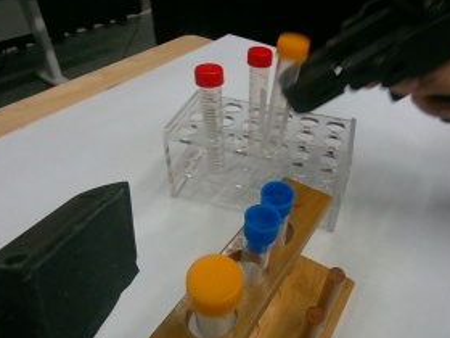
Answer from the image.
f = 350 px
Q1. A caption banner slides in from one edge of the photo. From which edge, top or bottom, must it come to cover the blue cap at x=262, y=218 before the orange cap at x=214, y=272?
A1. top

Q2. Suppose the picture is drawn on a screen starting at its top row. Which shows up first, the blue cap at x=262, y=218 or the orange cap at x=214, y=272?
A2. the blue cap

